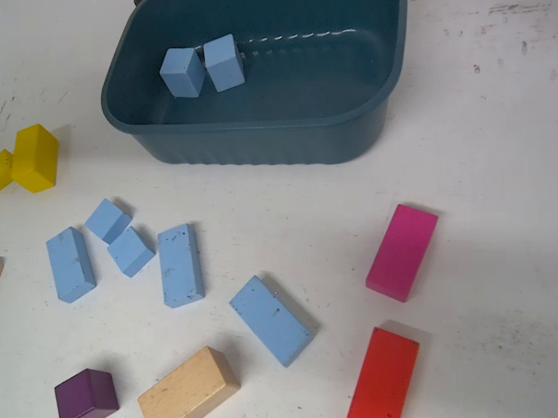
spatial distance the plain wooden block at pixel (199, 385) to the magenta block at pixel (408, 234) (inches): 6.8
closer one (the plain wooden block at pixel (199, 385), the small cube at pixel (181, 68)): plain wooden block
object width the small cube at pixel (181, 68) (inches): 1.7
the magenta block at pixel (408, 234) longest dimension (inches): 2.4
the magenta block at pixel (408, 234) depth from viewpoint (inches): 10.4
